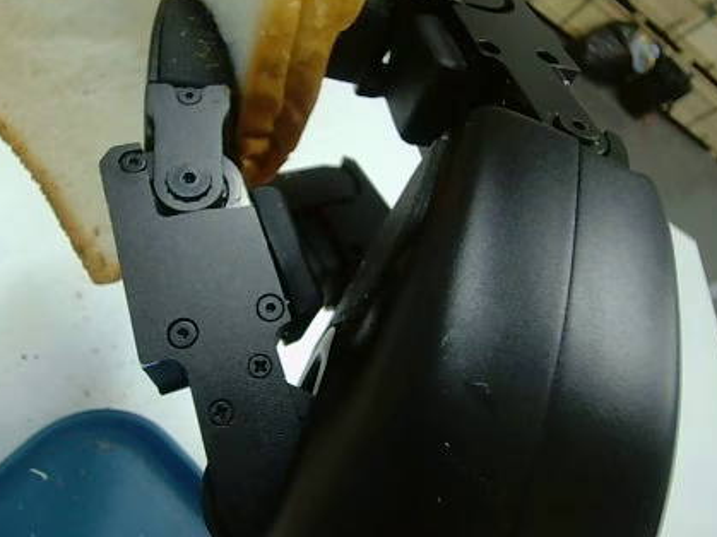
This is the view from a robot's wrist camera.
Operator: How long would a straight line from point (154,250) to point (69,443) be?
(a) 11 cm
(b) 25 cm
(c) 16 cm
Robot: c
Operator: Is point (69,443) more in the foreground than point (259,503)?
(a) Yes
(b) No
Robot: b
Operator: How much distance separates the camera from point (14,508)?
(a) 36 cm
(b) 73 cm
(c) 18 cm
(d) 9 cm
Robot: c
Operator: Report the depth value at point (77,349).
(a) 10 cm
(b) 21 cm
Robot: b
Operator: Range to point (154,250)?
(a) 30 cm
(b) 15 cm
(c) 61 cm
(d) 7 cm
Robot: d
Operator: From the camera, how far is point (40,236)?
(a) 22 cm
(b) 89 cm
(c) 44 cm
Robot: a
